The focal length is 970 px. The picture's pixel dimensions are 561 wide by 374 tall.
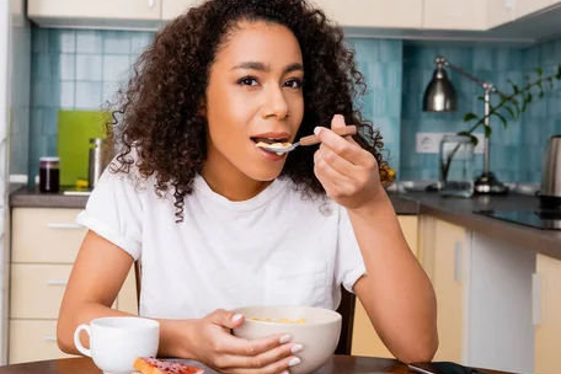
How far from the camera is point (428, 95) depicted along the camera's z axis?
3780 mm

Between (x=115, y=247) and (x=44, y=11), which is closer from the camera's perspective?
(x=115, y=247)

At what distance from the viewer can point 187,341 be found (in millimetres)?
1256

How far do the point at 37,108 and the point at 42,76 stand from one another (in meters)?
0.13

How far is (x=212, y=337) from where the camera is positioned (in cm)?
116

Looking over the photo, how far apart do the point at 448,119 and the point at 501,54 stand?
0.35 meters

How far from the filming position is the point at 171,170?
1.65 meters

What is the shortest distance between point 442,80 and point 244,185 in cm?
223

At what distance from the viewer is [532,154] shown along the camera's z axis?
3951mm

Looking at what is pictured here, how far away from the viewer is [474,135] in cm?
386

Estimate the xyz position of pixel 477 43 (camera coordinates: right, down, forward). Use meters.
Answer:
(0.79, -0.58, 3.92)

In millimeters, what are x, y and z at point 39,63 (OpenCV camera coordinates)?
(-935, -480, 3741)

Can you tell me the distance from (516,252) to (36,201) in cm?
154

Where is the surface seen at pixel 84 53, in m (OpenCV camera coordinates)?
(-0.76, -0.52, 3.75)

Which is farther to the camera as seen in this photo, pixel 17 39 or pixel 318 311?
pixel 17 39

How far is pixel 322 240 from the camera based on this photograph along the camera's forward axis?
1642mm

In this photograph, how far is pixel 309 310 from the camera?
126cm

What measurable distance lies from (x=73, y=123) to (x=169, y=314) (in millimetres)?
2267

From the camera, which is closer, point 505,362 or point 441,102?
point 505,362

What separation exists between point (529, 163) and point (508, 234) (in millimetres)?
1695

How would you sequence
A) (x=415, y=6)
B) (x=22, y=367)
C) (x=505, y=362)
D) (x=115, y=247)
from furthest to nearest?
(x=415, y=6) > (x=505, y=362) > (x=115, y=247) > (x=22, y=367)

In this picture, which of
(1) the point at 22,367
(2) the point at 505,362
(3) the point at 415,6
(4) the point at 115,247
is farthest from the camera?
(3) the point at 415,6

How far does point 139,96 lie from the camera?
1.77 m
